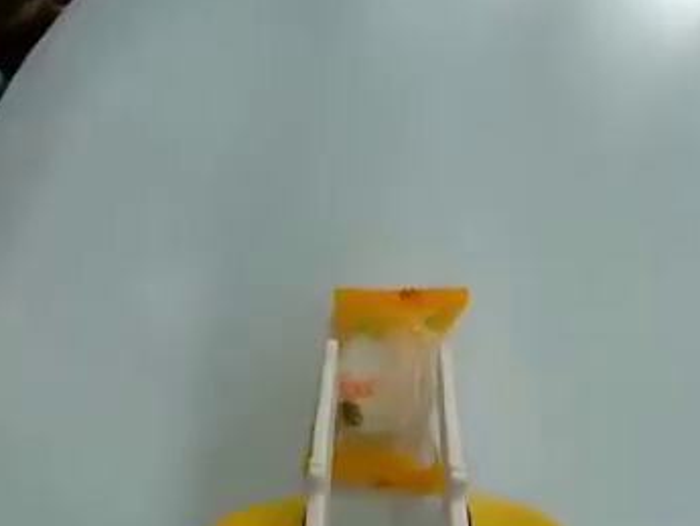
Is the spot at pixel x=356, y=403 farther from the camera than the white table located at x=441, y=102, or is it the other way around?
the white table located at x=441, y=102
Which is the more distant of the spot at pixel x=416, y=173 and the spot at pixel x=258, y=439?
the spot at pixel x=416, y=173
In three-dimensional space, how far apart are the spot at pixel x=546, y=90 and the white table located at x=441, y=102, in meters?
0.07 m
